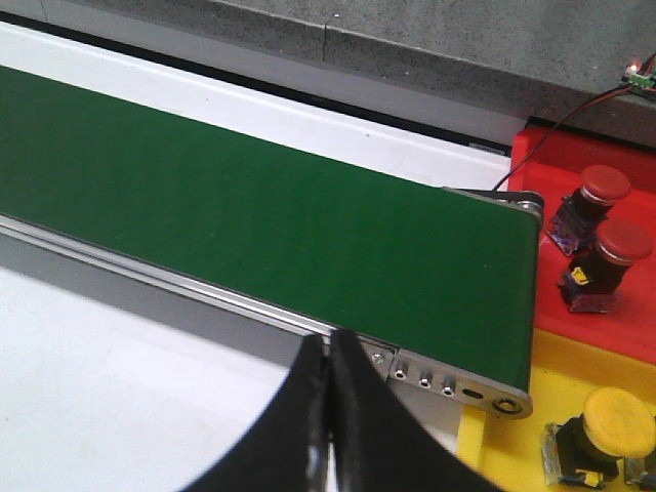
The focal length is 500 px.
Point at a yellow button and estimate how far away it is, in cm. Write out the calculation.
Position in the image: (618, 422)
Endpoints: (619, 388), (619, 456)
Apparent span = 456 - 388 = 68 px
True span ≈ 3.7 cm
Distance = focal length * true span / apparent span = 500 * 3.7 / 68 = 27.2 cm
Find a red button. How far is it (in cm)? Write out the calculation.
Position in the image: (605, 181)
Endpoints: (583, 182), (629, 182)
Apparent span = 629 - 583 = 46 px
True span ≈ 3.5 cm
Distance = focal length * true span / apparent span = 500 * 3.5 / 46 = 38.0 cm
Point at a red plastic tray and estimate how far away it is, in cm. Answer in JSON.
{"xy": [625, 330], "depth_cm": 40.5}
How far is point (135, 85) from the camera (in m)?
0.58
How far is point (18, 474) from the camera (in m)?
0.30
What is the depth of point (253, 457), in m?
0.07
